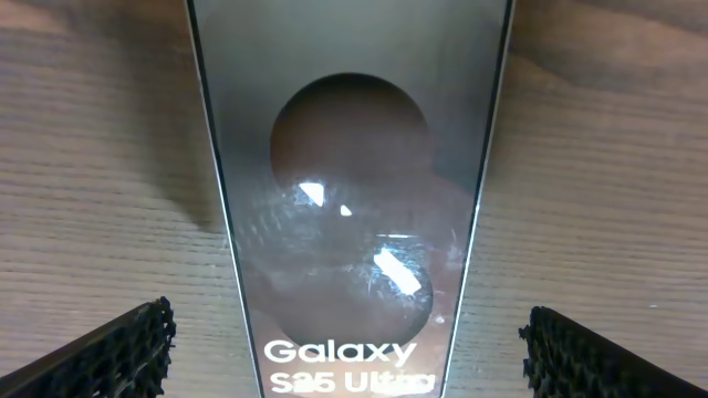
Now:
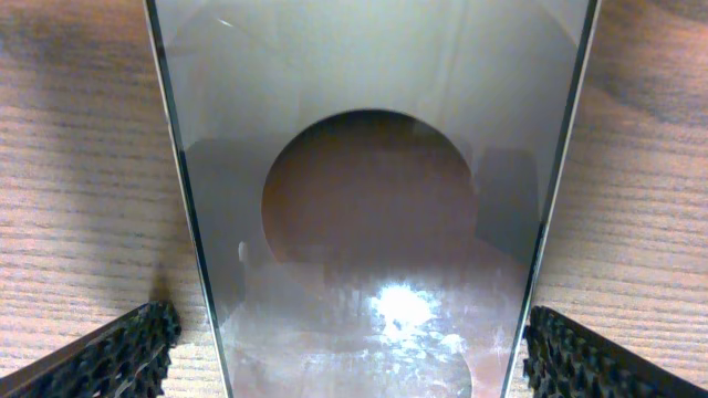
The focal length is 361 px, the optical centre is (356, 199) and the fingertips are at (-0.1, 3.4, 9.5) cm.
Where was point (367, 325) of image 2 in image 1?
[351, 245]
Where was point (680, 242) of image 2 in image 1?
[594, 182]
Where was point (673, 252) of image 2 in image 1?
[589, 190]
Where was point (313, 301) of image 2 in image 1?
[309, 225]
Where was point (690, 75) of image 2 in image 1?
[595, 49]
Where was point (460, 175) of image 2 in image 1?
[419, 125]
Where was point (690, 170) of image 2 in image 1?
[600, 124]
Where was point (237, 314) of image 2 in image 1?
[250, 235]
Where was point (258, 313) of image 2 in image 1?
[266, 234]
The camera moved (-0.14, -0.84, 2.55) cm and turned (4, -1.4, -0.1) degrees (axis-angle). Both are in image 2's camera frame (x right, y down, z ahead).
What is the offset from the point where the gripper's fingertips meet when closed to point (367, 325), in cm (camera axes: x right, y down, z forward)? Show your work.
Same point in image 1: (351, 245)
Lens distortion: small
Without the rotation = (351, 245) rotated by (-4, 1.4, 0.1) degrees = (360, 271)
Shift in y = 271 − 325 = -54 px
Pixels from centre = 271 − 199 = 72 px
Depth = (focal length × move down − pixels from centre × move ahead) / shift = (361 × (-0.84) − 72 × 2.55) / (-54) = (-303.24 − 183.6) / (-54) = -486.84 / (-54) = 9.0 cm
Right of the camera = (x − centre x) × depth / focal length = (367 − 356) × 9.0 / 361 = 0.3 cm
Down from the camera = (y − centre y) × depth / focal length = (325 − 199) × 9.0 / 361 = 3.1 cm
Offset = (right, down, depth) − fingertips = (0.3, 3.1, 9.0) − (-0.1, 3.4, 9.5) = (0.4, -0.3, -0.5) cm
If I closed now, would that point be between the fingertips? yes
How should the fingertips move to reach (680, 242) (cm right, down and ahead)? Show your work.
Same point in image 1: (594, 182)
Lens distortion: small
Without the rotation = (594, 182) rotated by (-4, 1.4, 0.1) degrees = (607, 208)
Shift in x = 607 − 680 = -73 px
Pixels from centre = 607 − 356 = 251 px
Depth = (focal length × move right − pixels from centre × move ahead) / shift = (361 × (-0.14) − 251 × 2.55) / (-73) = (-50.54 − 640.05) / (-73) = -690.59 / (-73) = 9.5 cm
Right of the camera = (x − centre x) × depth / focal length = (680 − 356) × 9.5 / 361 = 8.5 cm
Down from the camera = (y − centre y) × depth / focal length = (242 − 199) × 9.5 / 361 = 1.1 cm
Offset = (right, down, depth) − fingertips = (8.5, 1.1, 9.5) − (-0.1, 3.4, 9.5) = (8.6, -2.3, 0.0) cm
If I closed now, would that point be between the fingertips? no
